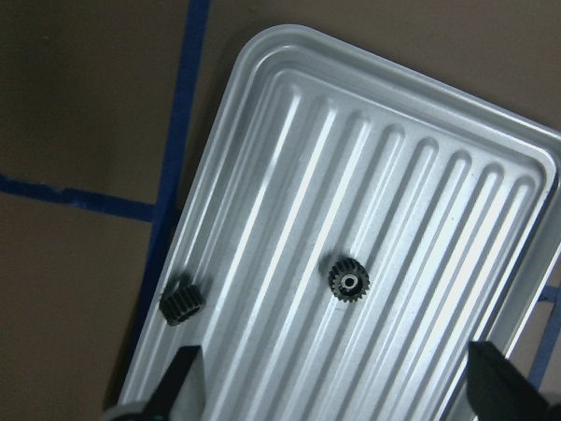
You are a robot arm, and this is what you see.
Query: If you want to line up with the small black toothed bearing gear at [349, 278], is it a left or a right move?
Result: right
Query: If the hand keeps moving straight where it points, how far until the fingertips are level with the small black toothed bearing gear at [349, 278] in metres? No need to be exact. Just the number.
Result: 0.08
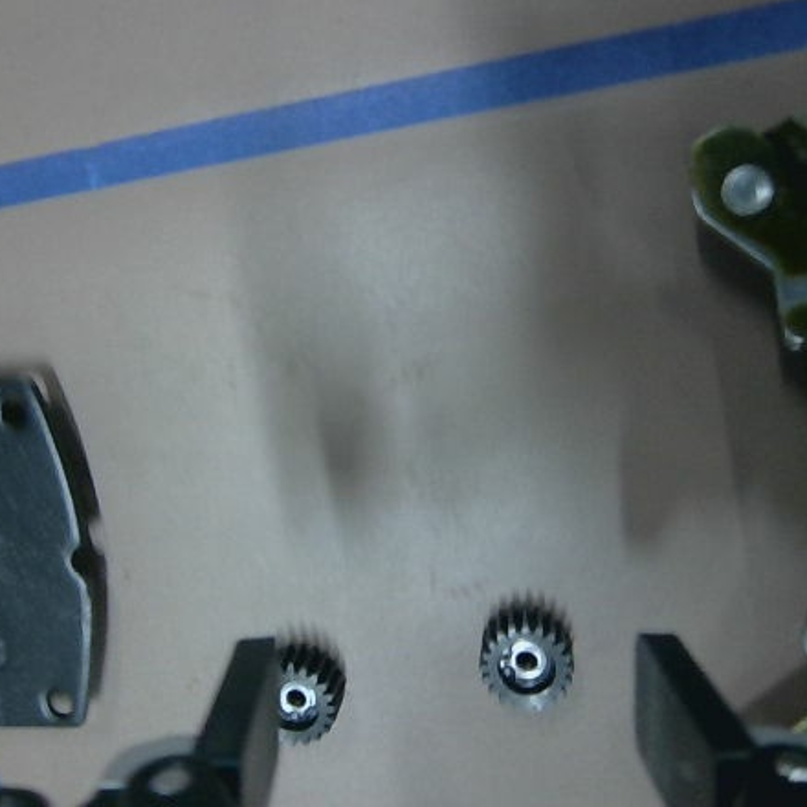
Query: If you want to line up with the small black toothed bearing gear at [312, 688], is it a left or a right move?
Result: left
Query: If the hand keeps moving straight where it points, how far until the fingertips are level with the small black toothed bearing gear at [312, 688] in metres? No need to be exact. Just the number.
Result: 0.04
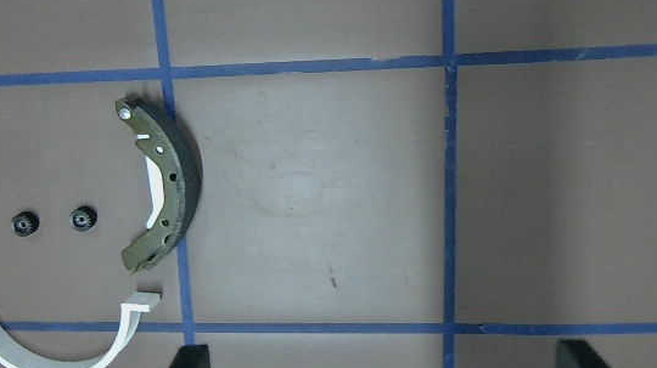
Query: If you want to line up with the small black toothed bearing gear at [84, 215], is it a left or a right move?
Result: left
Query: If the hand keeps moving straight where it points, how far until the fingertips are level with the small black toothed bearing gear at [84, 215] in metres? No need to be exact. Just the number.
Result: 0.34
